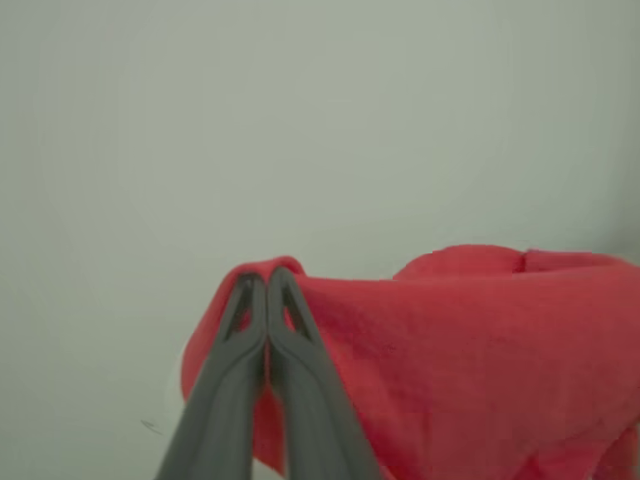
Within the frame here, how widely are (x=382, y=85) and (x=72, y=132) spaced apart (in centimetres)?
52.5

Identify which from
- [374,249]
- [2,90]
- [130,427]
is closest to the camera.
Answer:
[2,90]

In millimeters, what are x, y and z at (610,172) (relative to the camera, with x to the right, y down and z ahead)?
(775, -181, 1147)

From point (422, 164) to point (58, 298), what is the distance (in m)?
0.704

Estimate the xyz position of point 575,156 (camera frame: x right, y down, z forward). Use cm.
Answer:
(63.1, -20.7, 105.9)

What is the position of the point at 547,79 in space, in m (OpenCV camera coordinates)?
(0.498, -0.354, 0.937)

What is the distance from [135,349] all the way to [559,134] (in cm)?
104.0

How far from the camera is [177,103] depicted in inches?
23.49

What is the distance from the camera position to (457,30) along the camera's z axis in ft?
2.593

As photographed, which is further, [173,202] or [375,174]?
[375,174]

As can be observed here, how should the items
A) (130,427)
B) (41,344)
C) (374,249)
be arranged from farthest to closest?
1. (374,249)
2. (130,427)
3. (41,344)

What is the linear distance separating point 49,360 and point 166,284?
218mm

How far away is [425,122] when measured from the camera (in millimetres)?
816

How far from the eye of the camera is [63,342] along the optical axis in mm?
587

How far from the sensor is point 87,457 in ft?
2.107

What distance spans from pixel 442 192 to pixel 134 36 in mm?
646

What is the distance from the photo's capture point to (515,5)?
84.2 centimetres

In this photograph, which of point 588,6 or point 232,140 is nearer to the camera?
point 232,140

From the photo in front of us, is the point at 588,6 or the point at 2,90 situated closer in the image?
the point at 2,90

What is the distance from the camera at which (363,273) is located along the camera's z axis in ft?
2.746

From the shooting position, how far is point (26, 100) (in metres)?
0.502

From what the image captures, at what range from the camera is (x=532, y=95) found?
3.051ft

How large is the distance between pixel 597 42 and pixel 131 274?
1.132m
